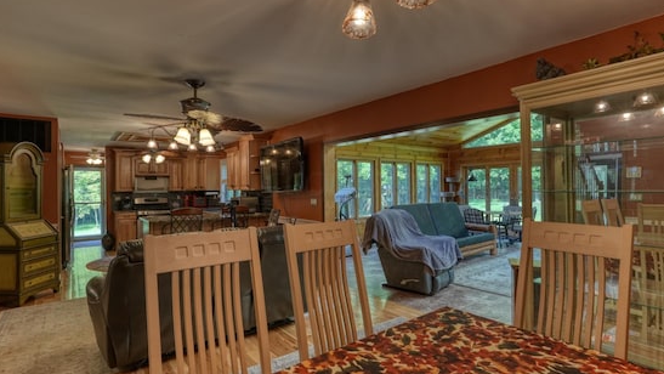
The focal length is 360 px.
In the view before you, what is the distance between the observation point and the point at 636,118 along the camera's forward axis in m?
2.18

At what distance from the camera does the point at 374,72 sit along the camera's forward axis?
3.35 metres

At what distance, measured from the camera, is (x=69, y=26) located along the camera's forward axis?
2338 millimetres

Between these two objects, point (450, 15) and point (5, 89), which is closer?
point (450, 15)

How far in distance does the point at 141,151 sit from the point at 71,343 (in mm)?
5981

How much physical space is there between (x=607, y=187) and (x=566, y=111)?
57 centimetres

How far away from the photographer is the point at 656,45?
2270mm

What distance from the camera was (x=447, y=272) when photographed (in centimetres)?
453

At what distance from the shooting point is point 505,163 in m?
8.86

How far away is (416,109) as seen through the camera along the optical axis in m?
3.90

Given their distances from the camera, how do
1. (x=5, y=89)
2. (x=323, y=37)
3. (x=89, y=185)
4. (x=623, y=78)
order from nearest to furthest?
(x=623, y=78), (x=323, y=37), (x=5, y=89), (x=89, y=185)

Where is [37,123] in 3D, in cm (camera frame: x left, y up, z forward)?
(411, 89, 514)

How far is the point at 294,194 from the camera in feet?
20.3

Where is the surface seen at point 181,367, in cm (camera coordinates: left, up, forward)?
(45, -54, 110)

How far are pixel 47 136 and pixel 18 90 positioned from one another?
167 centimetres

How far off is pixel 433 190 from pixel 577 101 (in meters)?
7.68

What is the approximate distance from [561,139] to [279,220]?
4712 millimetres

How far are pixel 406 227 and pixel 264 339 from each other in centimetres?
381

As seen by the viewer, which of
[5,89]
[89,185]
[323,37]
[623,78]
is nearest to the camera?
[623,78]

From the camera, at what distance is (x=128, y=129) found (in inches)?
241

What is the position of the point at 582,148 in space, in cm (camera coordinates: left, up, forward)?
(-172, 26, 242)

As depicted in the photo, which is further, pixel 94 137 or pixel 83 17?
pixel 94 137

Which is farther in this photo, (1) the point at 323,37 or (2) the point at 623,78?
(1) the point at 323,37
